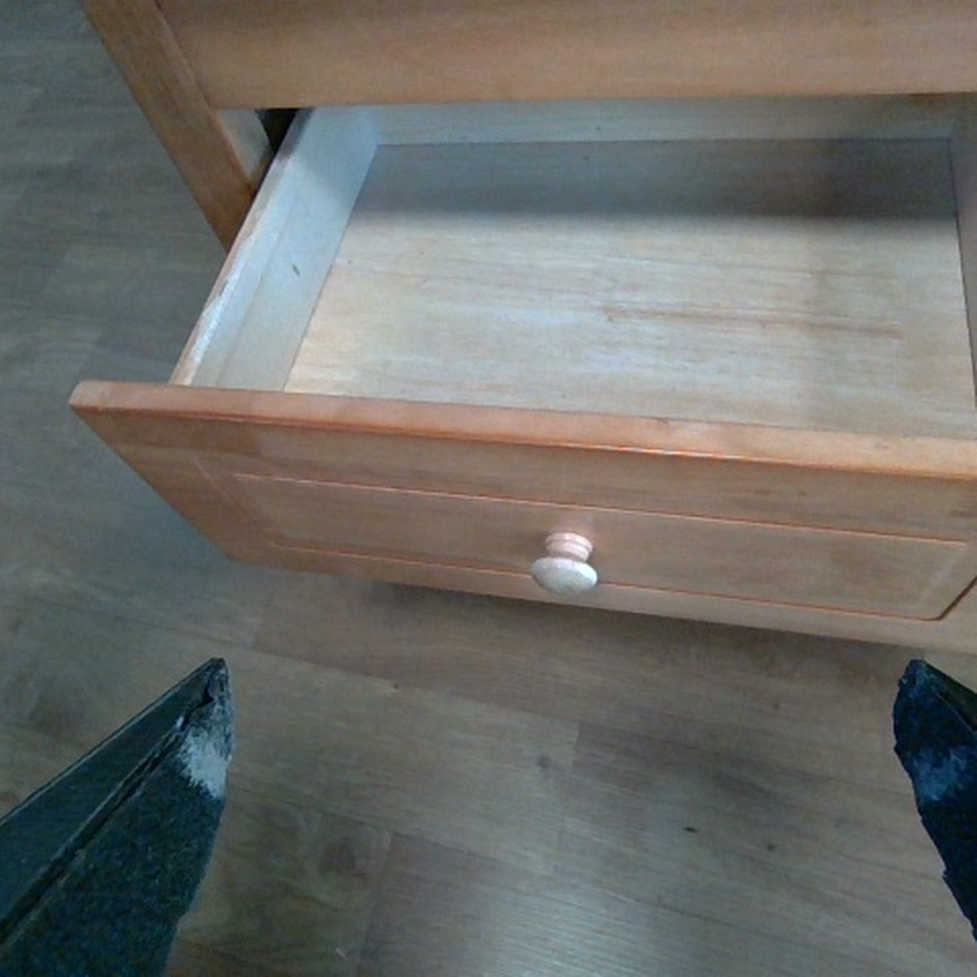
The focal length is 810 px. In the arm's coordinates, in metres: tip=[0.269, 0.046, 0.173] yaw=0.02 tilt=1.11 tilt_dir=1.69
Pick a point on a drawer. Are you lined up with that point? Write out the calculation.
Drawer: at (644, 308)
Going straight down, the gripper lands at: (636, 959)
Gap right in the picture ~ 0.034 m
Gap up in the picture ~ 0.267 m
Picture right, in the arm's axes = (cos(yaw), sin(yaw)) = (cos(0.02), sin(0.02)) = (1.000, 0.020)
Picture up, in the arm's axes = (-sin(yaw), cos(yaw)) = (-0.020, 1.000)
Move = gap right * picture right + gap up * picture up = 0.034 * (1.000, 0.020) + 0.267 * (-0.020, 1.000) = (0.029, 0.268) m
New position = tip + move = (0.269, 0.046) + (0.029, 0.268) = (0.298, 0.314) m
Distance to move = sqrt(0.029**2 + 0.268**2) = 0.270 m
Lined up (within 0.02 m)? 0.270 >= 0.02, so no
